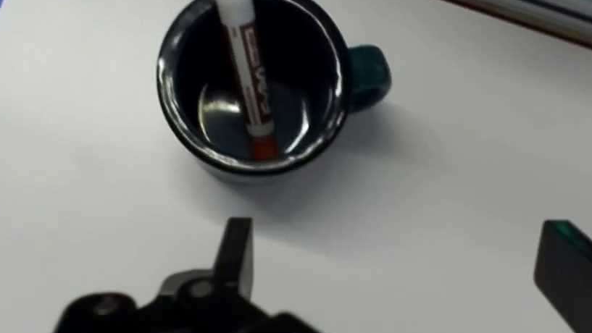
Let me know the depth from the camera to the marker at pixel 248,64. Around 290 millimeters
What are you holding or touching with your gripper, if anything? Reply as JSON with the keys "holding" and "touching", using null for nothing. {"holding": null, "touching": null}
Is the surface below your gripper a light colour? Yes, the surface is white.
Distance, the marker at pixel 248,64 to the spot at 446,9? Around 183 millimeters
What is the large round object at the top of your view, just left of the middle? It is a dark mug with a handle.
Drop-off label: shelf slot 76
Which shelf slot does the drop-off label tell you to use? Shelf slot 76
